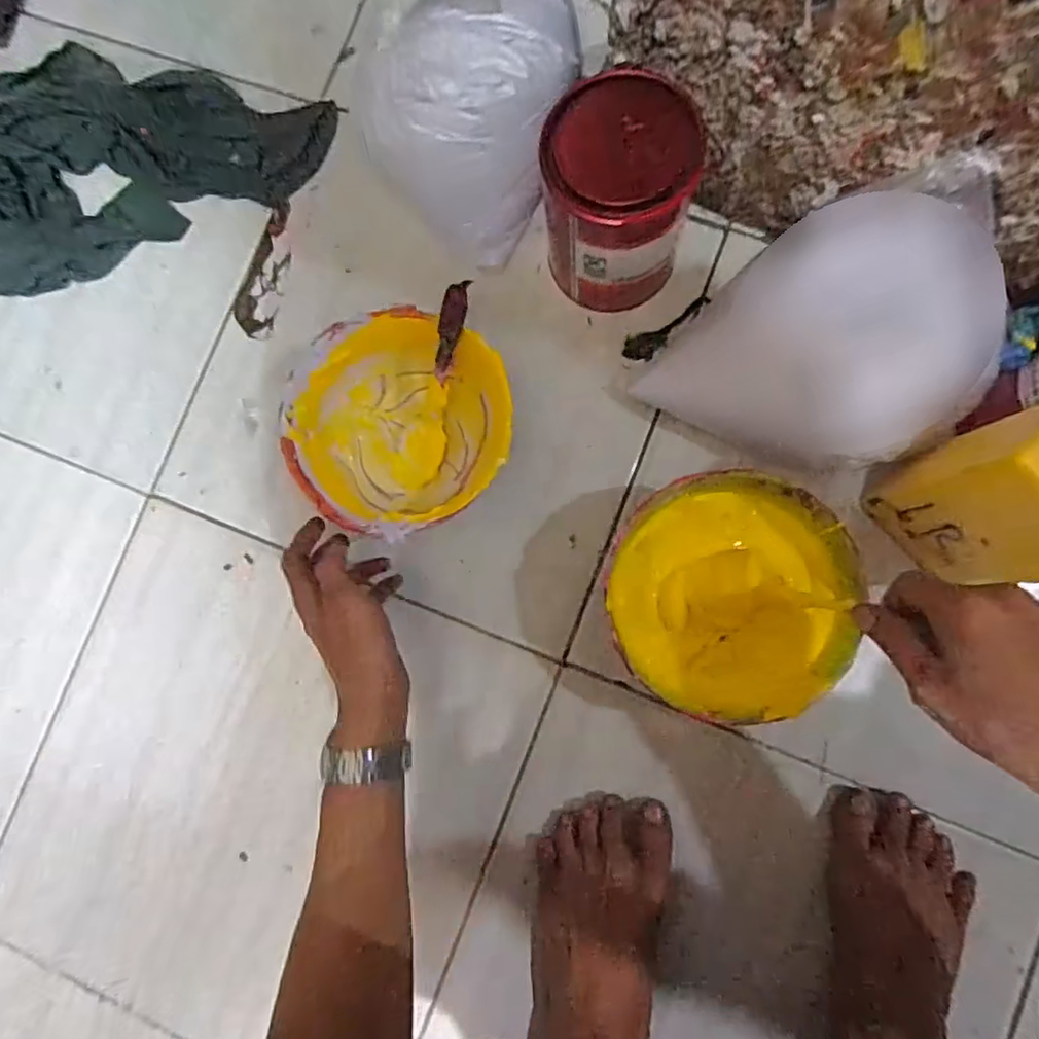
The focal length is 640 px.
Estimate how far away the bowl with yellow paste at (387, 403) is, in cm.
51.1
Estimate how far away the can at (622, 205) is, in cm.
48.2
